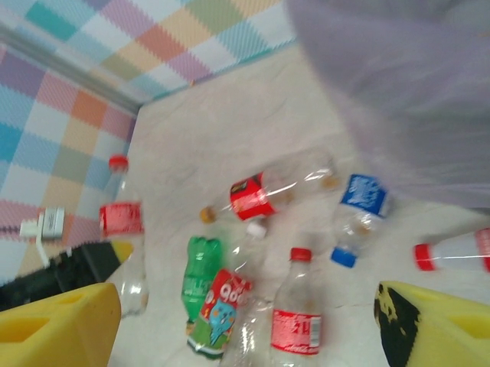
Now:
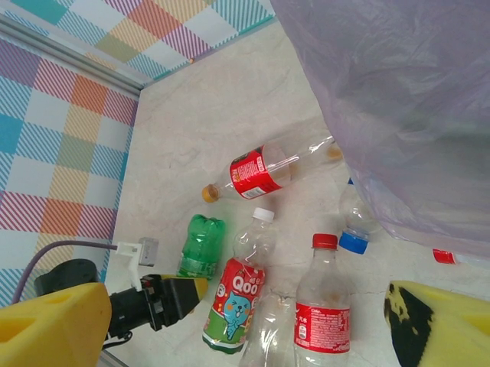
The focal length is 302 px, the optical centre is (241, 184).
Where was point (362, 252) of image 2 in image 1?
[351, 266]
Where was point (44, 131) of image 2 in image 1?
[42, 141]
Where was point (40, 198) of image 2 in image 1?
[34, 207]
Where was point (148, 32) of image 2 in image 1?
[154, 55]
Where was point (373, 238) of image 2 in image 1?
[361, 254]
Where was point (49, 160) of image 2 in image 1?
[45, 171]
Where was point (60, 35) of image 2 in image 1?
[67, 52]
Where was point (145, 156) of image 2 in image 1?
[141, 171]
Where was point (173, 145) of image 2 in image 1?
[170, 162]
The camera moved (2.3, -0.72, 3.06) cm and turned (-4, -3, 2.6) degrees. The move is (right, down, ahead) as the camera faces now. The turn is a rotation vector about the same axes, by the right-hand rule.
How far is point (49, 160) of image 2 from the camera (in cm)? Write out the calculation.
Same point in image 1: (45, 171)
Lens distortion: small
Corrected for the turn = (45, 171) rotated by (4, 3, -2.6) degrees = (65, 159)
Disparity in x = 65 - 49 = 16 px
Pixels from centre = 65 - 241 = -176 px
Depth = (focal length * move right - pixels from centre * move ahead) / disparity = (302 * 2.3 - (-176) * 3.06) / 16 = (694.6 - (-538.56)) / 16 = 1233.16 / 16 = 77.1 cm
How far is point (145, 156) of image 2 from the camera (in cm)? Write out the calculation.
Same point in image 1: (141, 171)
Lens distortion: small
Corrected for the turn = (141, 171) rotated by (4, 3, -2.6) degrees = (157, 154)
Disparity in x = 157 - 145 = 12 px
Pixels from centre = 157 - 241 = -84 px
Depth = (focal length * move right - pixels from centre * move ahead) / disparity = (302 * 2.3 - (-84) * 3.06) / 12 = (694.6 - (-257.04)) / 12 = 951.64 / 12 = 79.3 cm
